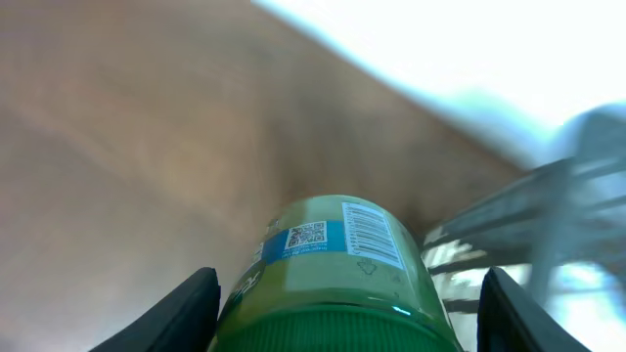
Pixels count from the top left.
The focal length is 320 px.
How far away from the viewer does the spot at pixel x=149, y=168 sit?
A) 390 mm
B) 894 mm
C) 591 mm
A
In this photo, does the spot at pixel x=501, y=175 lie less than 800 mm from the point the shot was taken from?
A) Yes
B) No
A
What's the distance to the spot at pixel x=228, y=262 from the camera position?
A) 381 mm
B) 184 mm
A
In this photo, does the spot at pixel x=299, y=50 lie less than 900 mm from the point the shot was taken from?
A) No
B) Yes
B
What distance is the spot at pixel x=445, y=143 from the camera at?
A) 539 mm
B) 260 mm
A
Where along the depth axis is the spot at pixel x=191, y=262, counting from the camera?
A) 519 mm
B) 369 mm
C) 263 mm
B
